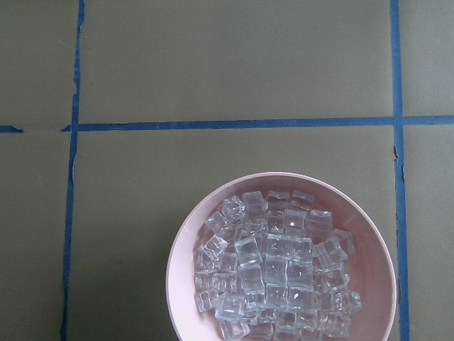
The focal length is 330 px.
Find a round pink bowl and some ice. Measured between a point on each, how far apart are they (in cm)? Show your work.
Round pink bowl: at (371, 271), depth ~ 31.3 cm
Ice: at (230, 303), depth ~ 33.8 cm
Difference in the image plane ~ 14.0 cm
Depth difference = 33.8 - 31.3 = 2.5 cm
Distance = sqrt(difference in the image plane**2 + depth difference**2) = sqrt(14.0**2 + 2.5**2) = 14.2 cm
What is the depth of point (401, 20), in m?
0.390
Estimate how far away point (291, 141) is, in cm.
39.7
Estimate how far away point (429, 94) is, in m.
0.380
